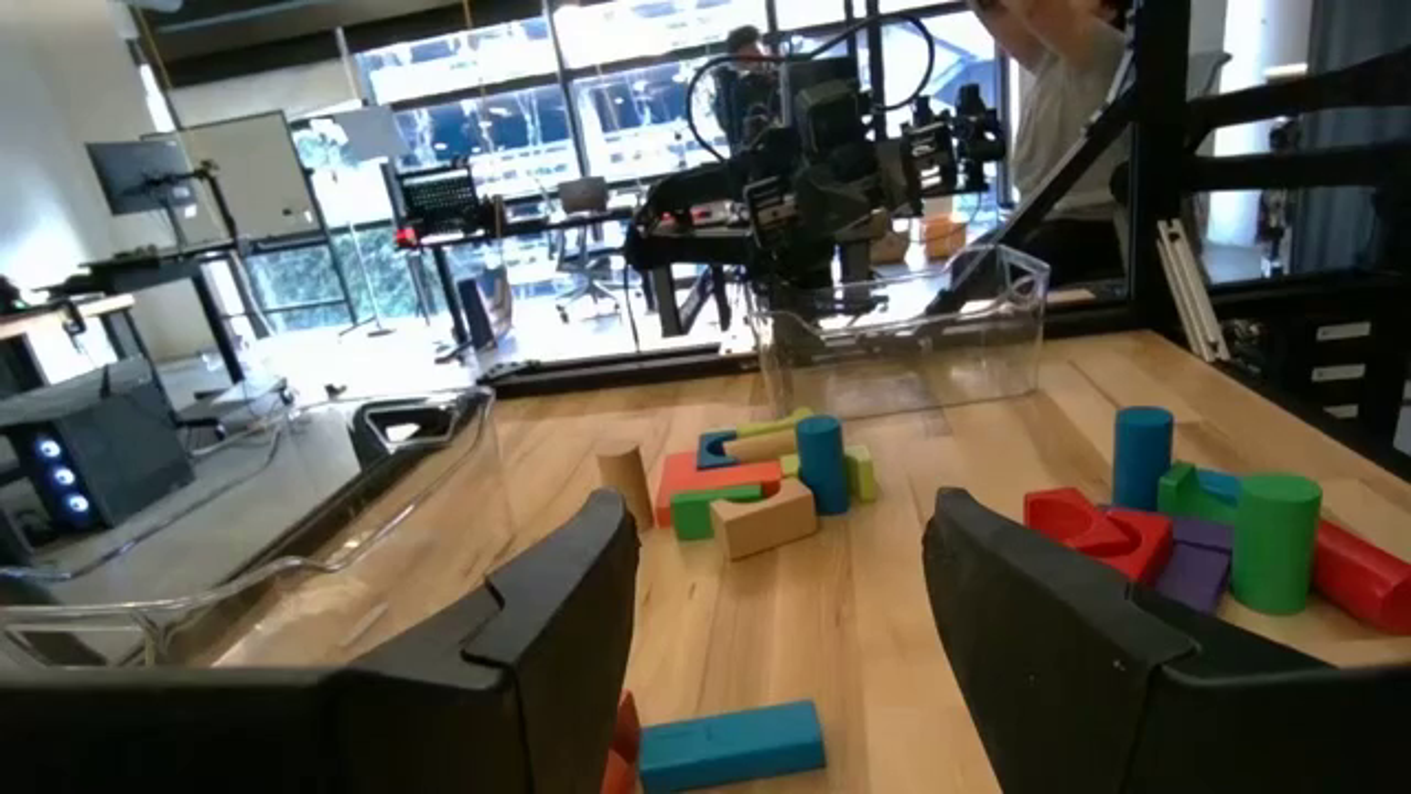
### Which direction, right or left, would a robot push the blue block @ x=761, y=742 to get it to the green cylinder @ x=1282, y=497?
Right

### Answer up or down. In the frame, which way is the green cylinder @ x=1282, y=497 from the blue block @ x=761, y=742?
Up

